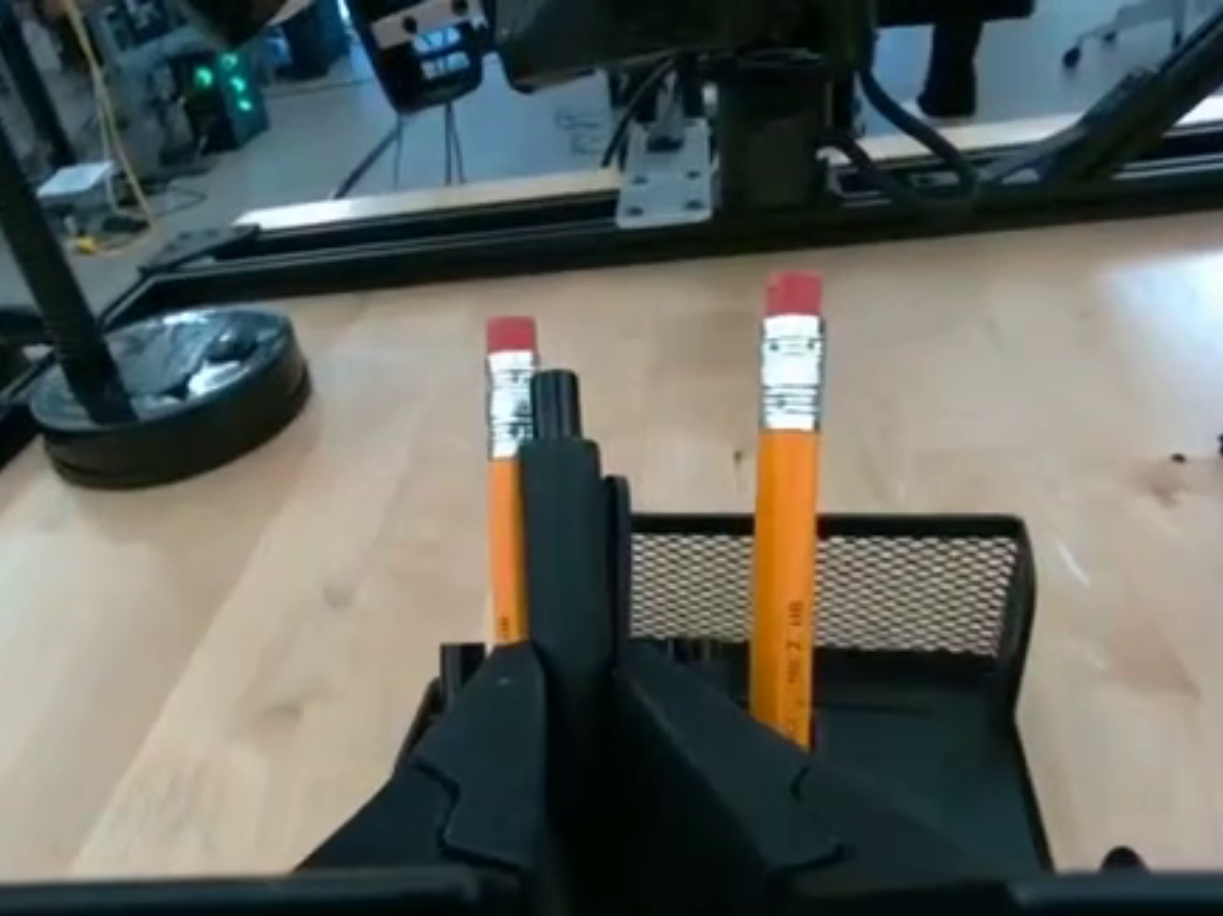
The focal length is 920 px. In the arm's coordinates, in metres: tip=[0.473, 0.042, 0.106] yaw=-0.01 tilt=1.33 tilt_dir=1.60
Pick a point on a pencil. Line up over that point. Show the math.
Pencil: at (781, 638)
Spot straight below the gripper: (577, 677)
Error right in the image ≈ 0.025 m
Error up in the image ≈ 0.002 m
Image right, in the arm's axes = (cos(yaw), sin(yaw)) = (cos(-0.01), sin(-0.01)) = (1.000, -0.010)
Image up, in the arm's axes = (-sin(yaw), cos(yaw)) = (0.010, 1.000)
Move = error right · image right + error up · image up = 0.025 · (1.000, -0.010) + 0.002 · (0.010, 1.000) = (0.025, 0.002) m
New position = tip + move = (0.473, 0.042) + (0.025, 0.002) = (0.498, 0.044) m
Length of the move = √(0.025² + 0.002²) = 0.025 m
Lined up to begin with (within 0.02 m)? 0.025 ≥ 0.02, so no
